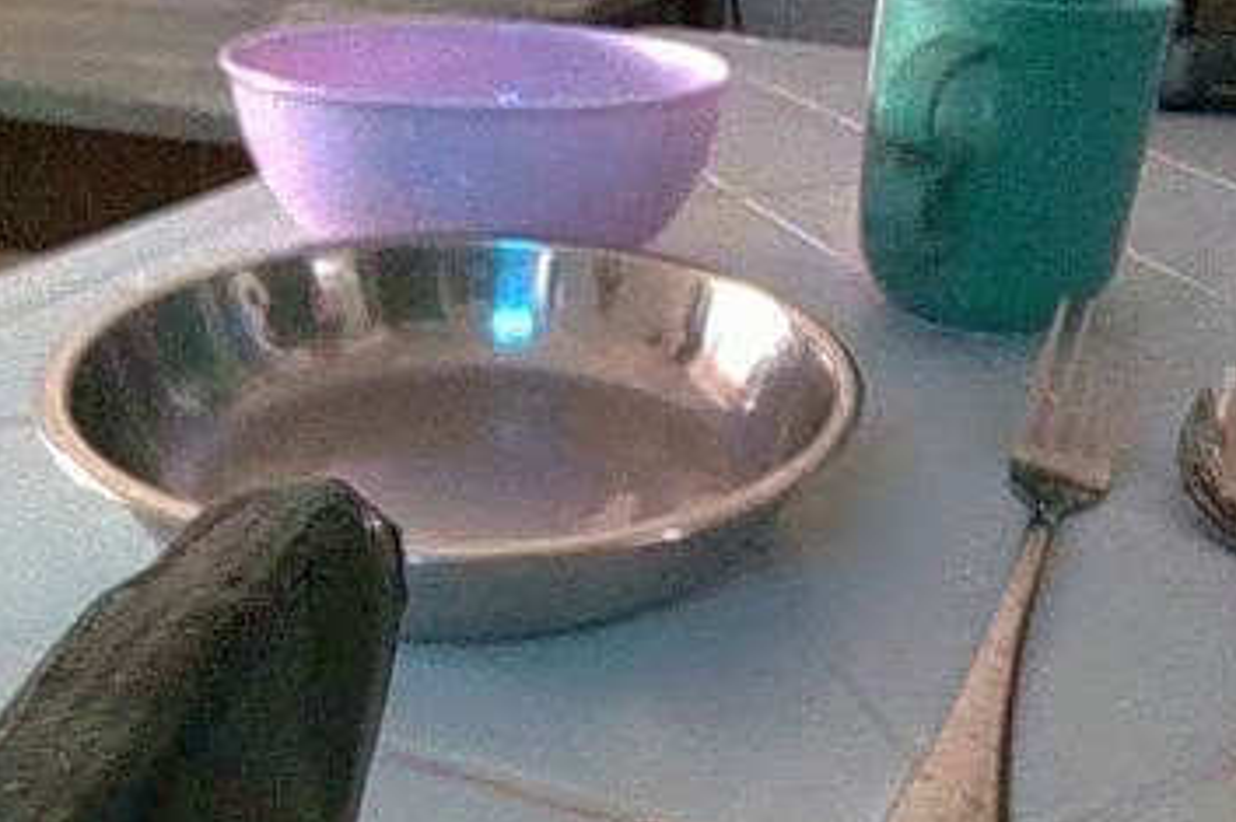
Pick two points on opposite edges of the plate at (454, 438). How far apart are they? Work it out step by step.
Physical span ≈ 14.0 cm
Edge pixels: (47, 438), (845, 438)
Span in the image = 845 − 47 = 798 px
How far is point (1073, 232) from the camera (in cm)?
38.2
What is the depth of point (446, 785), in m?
0.206
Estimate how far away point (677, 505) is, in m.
0.291
